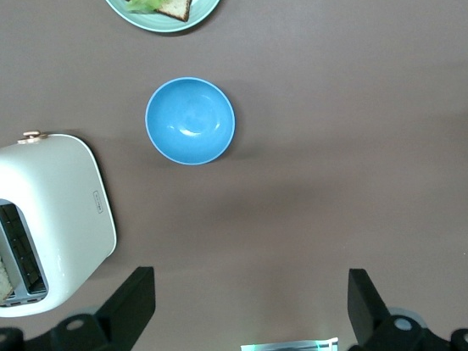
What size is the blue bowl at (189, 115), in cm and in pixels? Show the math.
Real span ≈ 13.4 cm
Edges: (146, 121), (234, 121)
Span in the image = 234 − 146 = 88 px
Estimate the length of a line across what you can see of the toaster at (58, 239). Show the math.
Real span ≈ 25.2 cm
Edges: (58, 134), (58, 305)
Span in the image = 305 − 134 = 171 px
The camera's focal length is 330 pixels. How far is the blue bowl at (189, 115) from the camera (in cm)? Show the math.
Distance = focal length × real span / span in the image = 330 × 13.4 / 88 = 50.2 cm
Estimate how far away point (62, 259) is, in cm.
43.0
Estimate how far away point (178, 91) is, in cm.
50.9
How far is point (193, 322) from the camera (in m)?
0.641
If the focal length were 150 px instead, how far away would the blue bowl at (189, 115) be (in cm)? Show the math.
Distance = focal length × real span / span in the image = 150 × 13.4 / 88 = 22.8 cm
